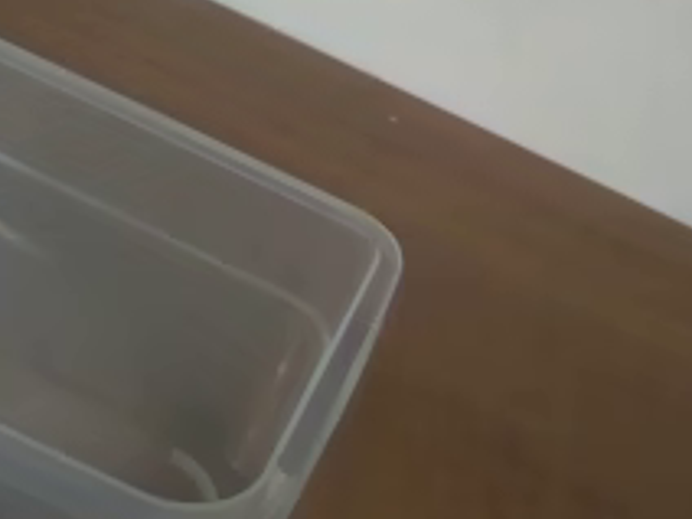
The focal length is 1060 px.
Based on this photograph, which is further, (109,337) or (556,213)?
(556,213)

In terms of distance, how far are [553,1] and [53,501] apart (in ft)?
1.55

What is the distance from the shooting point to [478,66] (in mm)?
622

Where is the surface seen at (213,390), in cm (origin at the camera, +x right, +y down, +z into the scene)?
(-4.1, 4.0, 33.4)

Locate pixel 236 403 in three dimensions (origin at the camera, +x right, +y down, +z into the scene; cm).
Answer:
(-3.3, 4.4, 33.3)

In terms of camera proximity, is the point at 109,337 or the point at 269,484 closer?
the point at 269,484

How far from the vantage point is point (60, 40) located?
535mm

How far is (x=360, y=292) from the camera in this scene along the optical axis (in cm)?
26.1

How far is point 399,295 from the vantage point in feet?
1.51

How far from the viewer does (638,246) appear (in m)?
0.58

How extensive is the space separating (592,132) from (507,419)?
0.857ft

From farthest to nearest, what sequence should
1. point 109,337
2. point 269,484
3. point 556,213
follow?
point 556,213, point 109,337, point 269,484

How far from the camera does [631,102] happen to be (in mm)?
607

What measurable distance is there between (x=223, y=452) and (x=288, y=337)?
5.2 cm

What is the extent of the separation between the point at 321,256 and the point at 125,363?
0.08m

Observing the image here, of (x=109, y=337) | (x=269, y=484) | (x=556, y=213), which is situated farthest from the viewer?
(x=556, y=213)

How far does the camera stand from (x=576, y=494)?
394mm

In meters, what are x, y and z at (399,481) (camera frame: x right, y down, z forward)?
(0.019, 0.075, 0.368)

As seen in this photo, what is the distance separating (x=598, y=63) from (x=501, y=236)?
5.45 inches

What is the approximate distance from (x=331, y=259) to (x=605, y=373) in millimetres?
215

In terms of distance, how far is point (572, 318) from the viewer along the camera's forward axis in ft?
1.63

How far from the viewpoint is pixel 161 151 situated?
297mm
